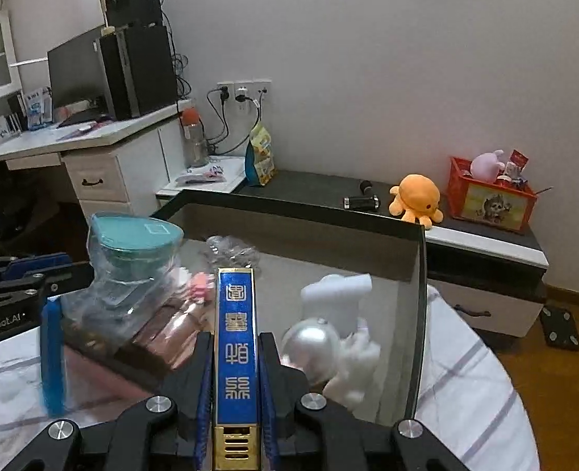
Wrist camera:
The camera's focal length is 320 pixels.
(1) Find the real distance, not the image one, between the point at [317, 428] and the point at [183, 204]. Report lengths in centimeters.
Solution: About 34.1 cm
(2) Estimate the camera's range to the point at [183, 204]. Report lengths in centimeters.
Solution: About 36.9 cm
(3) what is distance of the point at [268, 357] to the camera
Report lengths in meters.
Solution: About 0.098 m
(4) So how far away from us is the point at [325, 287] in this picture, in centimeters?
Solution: About 23.3 cm
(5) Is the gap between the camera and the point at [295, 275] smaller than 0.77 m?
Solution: Yes
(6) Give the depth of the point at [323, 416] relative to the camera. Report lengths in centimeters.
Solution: About 7.0 cm
